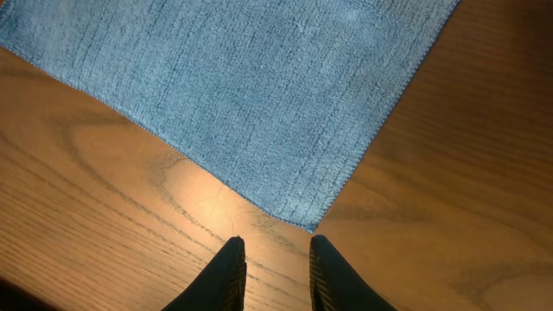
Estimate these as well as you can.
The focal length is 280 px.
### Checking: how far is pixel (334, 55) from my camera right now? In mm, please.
About 186 mm.

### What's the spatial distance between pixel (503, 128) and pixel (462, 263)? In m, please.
Roughly 0.090 m.

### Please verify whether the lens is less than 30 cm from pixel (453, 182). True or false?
true

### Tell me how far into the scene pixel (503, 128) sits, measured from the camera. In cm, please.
Maybe 16.9 cm.

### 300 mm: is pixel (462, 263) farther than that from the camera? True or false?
false

